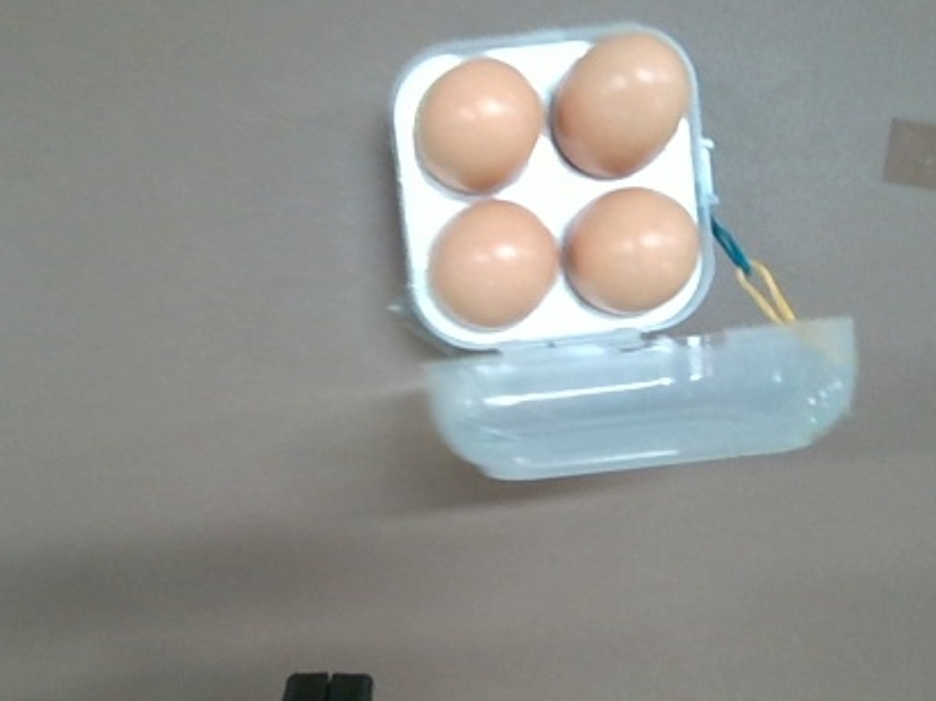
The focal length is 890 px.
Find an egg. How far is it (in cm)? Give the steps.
Position in the image: (622, 99)
Opposite edges: (566, 158), (674, 50)
Apparent size = √((674 − 566)² + (158 − 50)²) = 153 px
Real size ≈ 4.5 cm
Distance = focal length × real size / apparent size = 890 × 4.5 / 153 = 26.2 cm
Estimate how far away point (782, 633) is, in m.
0.34
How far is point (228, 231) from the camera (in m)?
0.33
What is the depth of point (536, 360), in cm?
29.4
